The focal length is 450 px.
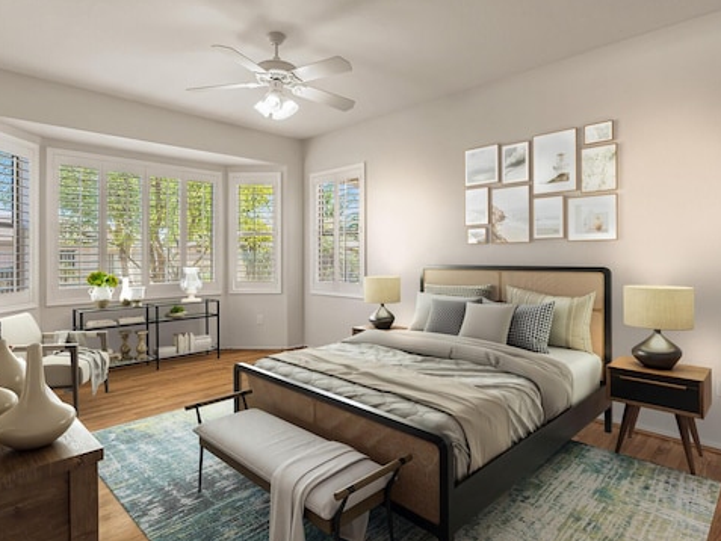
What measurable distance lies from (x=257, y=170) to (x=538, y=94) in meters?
3.67

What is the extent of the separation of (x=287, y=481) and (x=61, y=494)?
838 millimetres

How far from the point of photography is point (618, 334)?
358 centimetres

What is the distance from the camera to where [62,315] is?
15.4 feet

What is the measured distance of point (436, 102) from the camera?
4657 mm

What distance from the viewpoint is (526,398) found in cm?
253

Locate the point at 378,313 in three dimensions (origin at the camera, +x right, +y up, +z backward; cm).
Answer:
(19, -45, -480)

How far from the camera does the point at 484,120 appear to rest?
4278 millimetres

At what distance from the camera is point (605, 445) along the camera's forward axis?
3275mm

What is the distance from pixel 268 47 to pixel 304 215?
118 inches

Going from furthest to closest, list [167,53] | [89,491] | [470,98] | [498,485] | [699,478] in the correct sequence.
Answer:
[470,98] → [167,53] → [699,478] → [498,485] → [89,491]

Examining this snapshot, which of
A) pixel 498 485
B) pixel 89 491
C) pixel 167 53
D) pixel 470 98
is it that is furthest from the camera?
pixel 470 98

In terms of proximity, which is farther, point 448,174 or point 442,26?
point 448,174

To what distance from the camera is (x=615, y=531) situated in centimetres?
227

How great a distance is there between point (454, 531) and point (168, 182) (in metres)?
5.12

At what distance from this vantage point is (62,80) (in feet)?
13.1

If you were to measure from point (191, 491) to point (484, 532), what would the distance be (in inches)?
62.6

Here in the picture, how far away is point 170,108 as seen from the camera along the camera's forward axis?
480 centimetres

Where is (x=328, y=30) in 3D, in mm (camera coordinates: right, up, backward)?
(-233, 1728, -3144)

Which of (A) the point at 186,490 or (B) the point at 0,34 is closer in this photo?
(A) the point at 186,490

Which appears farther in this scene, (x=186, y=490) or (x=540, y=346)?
(x=540, y=346)

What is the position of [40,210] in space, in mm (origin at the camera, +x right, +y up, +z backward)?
(-3367, 630, -4510)

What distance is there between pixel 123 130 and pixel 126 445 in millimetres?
3145
